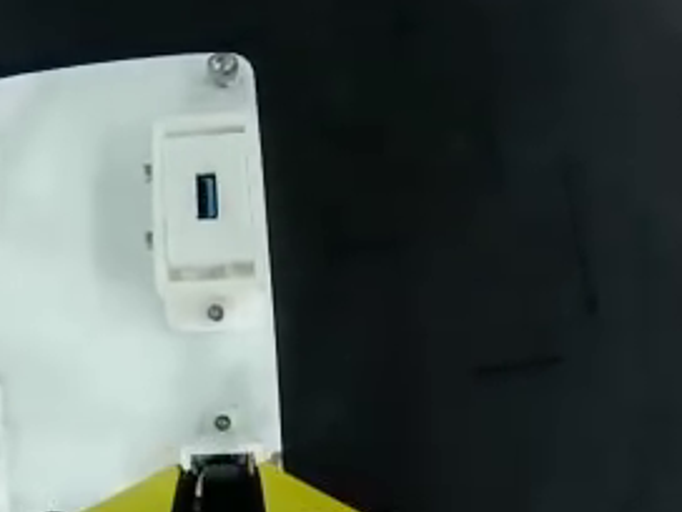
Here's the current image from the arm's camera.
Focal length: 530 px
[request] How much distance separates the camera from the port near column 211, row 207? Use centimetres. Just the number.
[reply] 13.2
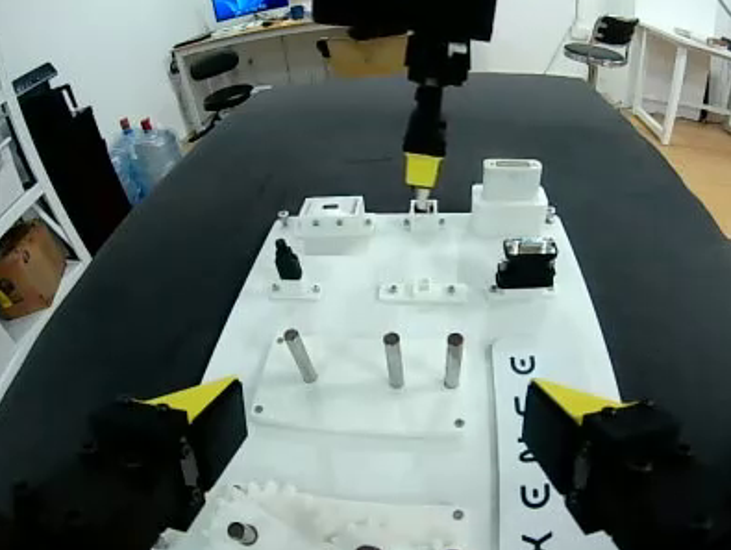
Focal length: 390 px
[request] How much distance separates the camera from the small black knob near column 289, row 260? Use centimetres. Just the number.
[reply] 26.1
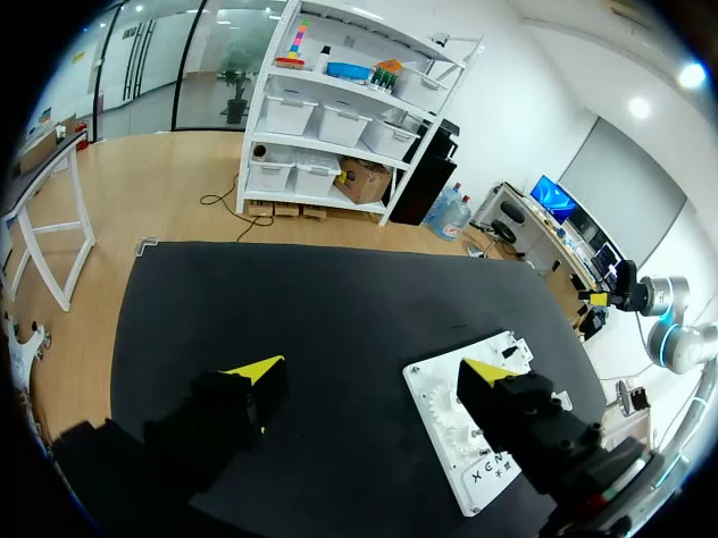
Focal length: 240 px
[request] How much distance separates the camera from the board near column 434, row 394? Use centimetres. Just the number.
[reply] 26.7
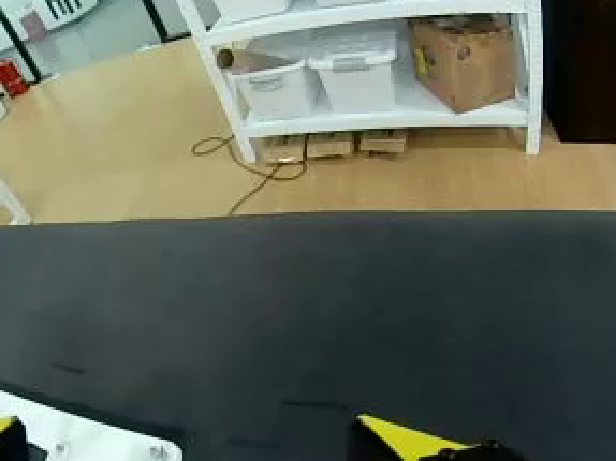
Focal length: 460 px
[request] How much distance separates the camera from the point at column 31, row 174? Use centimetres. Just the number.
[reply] 213.6
